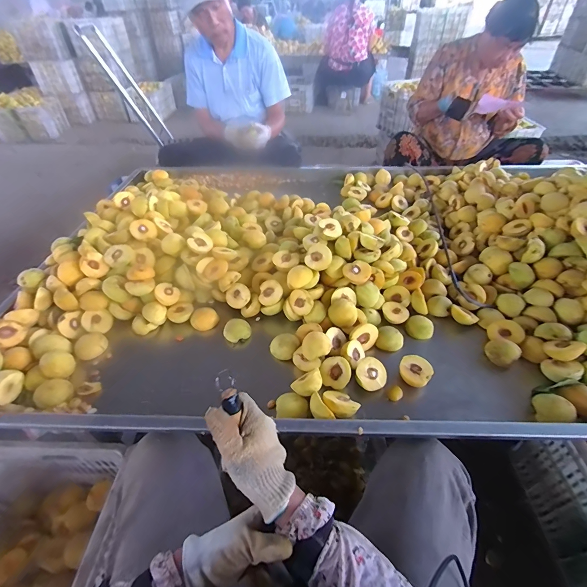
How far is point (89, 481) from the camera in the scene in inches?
29.58

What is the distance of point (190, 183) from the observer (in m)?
1.285

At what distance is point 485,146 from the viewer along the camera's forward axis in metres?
1.689

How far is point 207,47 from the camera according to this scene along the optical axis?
1381 millimetres

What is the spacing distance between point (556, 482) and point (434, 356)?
431 mm

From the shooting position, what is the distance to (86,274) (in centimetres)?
75.5

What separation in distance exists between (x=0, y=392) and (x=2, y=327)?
16.4 cm

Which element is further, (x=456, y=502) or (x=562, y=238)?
(x=562, y=238)

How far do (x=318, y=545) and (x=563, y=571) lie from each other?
2.380 feet

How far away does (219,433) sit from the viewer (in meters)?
0.377

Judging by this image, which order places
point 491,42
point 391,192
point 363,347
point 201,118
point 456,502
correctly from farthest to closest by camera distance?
point 201,118 > point 491,42 > point 391,192 > point 363,347 > point 456,502

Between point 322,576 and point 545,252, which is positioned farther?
point 545,252

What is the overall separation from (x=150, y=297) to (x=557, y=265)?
3.152 ft

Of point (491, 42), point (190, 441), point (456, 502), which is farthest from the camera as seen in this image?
point (491, 42)

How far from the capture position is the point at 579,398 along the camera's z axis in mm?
574

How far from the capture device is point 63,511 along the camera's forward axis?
720 millimetres

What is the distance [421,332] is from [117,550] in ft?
2.146

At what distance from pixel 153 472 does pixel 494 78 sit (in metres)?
1.963

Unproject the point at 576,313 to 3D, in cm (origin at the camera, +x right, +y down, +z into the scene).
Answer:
(60.3, 4.2, 68.5)

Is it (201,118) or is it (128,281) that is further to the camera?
(201,118)

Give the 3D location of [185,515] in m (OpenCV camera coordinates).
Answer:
(-0.167, 0.345, 0.499)

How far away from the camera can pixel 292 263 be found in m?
0.771

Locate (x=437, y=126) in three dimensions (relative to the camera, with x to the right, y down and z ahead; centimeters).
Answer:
(72.5, -84.2, 161.8)
